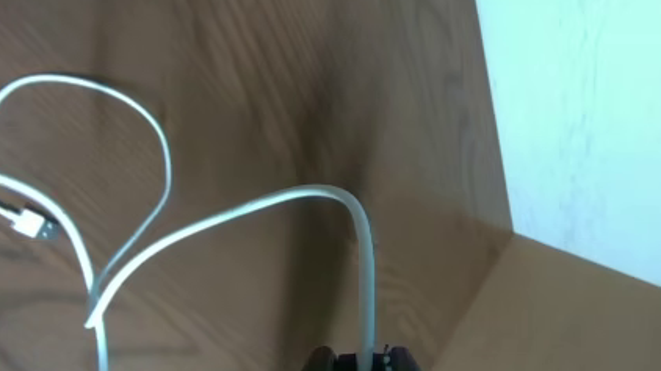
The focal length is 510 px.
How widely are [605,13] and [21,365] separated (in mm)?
638

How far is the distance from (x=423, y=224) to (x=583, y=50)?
1.036ft

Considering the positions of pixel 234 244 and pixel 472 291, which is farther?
pixel 472 291

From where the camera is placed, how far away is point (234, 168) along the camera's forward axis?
0.443 meters

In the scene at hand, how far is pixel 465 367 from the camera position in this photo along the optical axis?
0.976 m

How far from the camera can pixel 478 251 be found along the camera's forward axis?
96.1 cm

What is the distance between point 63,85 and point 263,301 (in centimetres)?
29.4

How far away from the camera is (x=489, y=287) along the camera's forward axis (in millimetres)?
1049

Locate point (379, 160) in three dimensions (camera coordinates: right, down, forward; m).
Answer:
(0.059, -0.030, 0.606)

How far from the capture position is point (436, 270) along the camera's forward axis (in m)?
0.843

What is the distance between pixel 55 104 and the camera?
1.051 feet

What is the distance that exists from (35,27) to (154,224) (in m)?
0.162

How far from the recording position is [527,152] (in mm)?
839

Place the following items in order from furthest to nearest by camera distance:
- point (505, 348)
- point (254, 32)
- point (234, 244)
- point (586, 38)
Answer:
point (505, 348) > point (586, 38) > point (234, 244) > point (254, 32)

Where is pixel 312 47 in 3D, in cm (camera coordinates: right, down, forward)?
(-1.5, -12.4, 46.3)

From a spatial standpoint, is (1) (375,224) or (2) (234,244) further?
(1) (375,224)

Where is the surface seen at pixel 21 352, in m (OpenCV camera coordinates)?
(-0.212, 0.115, 0.357)

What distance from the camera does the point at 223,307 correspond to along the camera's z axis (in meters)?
0.492

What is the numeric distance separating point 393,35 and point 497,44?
0.713ft

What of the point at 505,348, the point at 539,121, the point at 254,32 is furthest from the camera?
the point at 505,348

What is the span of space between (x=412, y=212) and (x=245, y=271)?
295 millimetres

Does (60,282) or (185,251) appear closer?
(60,282)

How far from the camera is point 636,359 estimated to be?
86.6 centimetres
